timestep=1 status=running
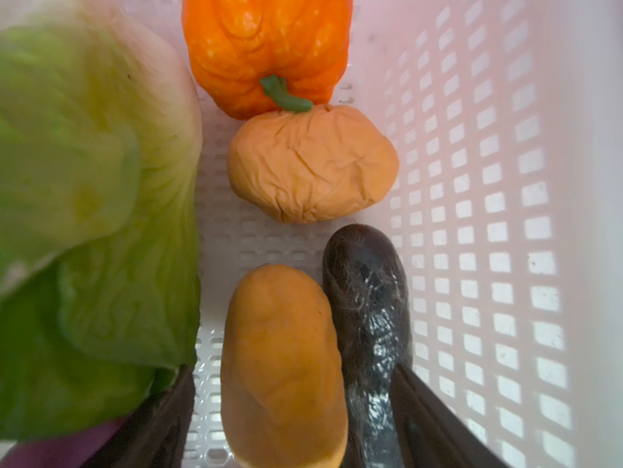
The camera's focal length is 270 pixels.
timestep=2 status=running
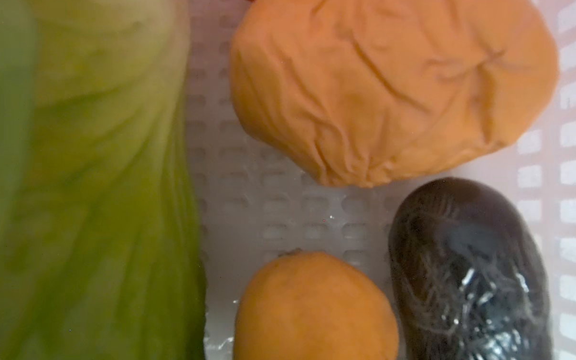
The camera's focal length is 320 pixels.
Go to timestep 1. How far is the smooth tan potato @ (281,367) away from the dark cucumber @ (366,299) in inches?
about 1.9 inches

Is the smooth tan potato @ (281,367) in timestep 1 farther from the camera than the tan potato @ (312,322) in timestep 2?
yes

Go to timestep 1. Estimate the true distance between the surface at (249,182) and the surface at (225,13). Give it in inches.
about 2.5 inches

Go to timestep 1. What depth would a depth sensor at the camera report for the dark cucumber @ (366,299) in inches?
about 5.1 inches

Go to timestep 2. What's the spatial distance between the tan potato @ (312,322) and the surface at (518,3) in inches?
about 3.0 inches

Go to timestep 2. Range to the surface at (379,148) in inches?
about 2.8 inches

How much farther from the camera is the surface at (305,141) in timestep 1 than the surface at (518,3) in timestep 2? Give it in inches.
1.9 inches

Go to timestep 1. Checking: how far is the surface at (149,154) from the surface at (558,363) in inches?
about 5.6 inches

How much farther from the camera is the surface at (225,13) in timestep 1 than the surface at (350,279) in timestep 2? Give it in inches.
1.0 inches

